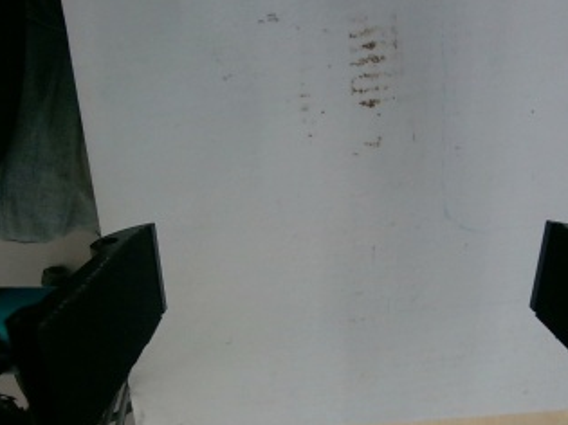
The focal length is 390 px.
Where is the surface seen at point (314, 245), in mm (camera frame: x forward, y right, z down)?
(350, 28, 30)

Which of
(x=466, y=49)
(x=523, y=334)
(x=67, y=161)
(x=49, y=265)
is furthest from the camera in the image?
(x=49, y=265)

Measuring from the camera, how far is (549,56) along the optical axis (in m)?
0.313

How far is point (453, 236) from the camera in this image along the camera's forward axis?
0.347 meters

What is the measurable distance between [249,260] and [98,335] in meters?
0.279

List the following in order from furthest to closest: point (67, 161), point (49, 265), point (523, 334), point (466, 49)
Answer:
1. point (49, 265)
2. point (67, 161)
3. point (523, 334)
4. point (466, 49)

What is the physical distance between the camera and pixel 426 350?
1.216ft

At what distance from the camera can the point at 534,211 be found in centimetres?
34.1

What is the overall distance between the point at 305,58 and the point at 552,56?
0.207m

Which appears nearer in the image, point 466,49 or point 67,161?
point 466,49

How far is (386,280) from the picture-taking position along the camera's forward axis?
356 mm

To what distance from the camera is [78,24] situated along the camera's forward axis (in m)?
0.314

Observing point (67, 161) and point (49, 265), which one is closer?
point (67, 161)

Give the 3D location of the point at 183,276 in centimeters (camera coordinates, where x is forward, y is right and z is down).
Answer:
(35.8, -9.0, 5.8)

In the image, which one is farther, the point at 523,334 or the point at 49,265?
the point at 49,265

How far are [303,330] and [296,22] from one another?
0.880ft

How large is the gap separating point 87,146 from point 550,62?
394 mm

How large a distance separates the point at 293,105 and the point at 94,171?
6.98 inches

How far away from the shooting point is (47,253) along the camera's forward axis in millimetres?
1115

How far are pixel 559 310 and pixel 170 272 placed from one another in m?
0.317

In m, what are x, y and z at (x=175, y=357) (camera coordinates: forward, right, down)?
(0.374, -0.101, 0.137)

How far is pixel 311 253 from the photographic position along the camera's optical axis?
0.351m

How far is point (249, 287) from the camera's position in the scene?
35.8 cm
